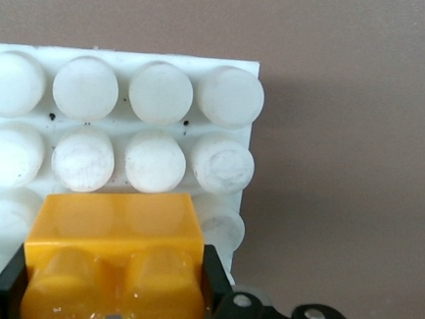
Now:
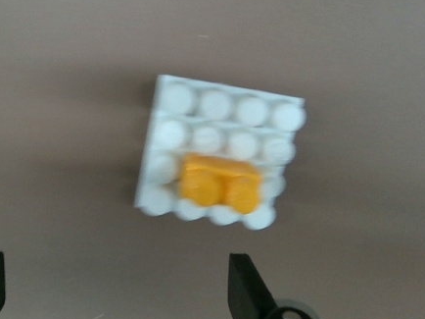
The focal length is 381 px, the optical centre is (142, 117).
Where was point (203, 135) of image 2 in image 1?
[72, 153]
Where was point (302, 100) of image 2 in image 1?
[254, 66]
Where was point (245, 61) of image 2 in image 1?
[138, 2]
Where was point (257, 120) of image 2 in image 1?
[174, 110]
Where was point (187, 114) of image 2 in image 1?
[36, 114]
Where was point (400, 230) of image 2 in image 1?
out of view
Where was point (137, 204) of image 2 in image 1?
out of view
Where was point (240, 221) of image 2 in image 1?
hidden
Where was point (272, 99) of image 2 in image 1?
[198, 68]
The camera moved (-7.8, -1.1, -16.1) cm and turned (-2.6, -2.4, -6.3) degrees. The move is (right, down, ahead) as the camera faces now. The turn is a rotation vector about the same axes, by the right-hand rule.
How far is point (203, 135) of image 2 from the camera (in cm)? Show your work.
In image 1: (72, 153)
Lens distortion: small
Corrected for the turn = (72, 153) rotated by (2.6, 2.4, 6.3) degrees = (86, 129)
Shift in x = 86 - 203 = -117 px
Pixels from centre = 86 - 142 = -56 px
Depth = (focal length * move right - pixels from centre * move ahead) / shift = (381 * (-7.8) - (-56) * (-16.1)) / (-117) = (-2971.8 - 901.6) / (-117) = -3873.4 / (-117) = 33.1 cm
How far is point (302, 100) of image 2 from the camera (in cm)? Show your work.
In image 1: (254, 66)
Lens distortion: small
Corrected for the turn = (254, 66) rotated by (2.6, 2.4, 6.3) degrees = (278, 61)
Shift in y = 61 - 100 = -39 px
Pixels from centre = 61 - 117 = -56 px
Depth = (focal length * move down - pixels from centre * move ahead) / shift = (381 * (-1.1) - (-56) * (-16.1)) / (-39) = (-419.1 - 901.6) / (-39) = -1320.7 / (-39) = 33.9 cm
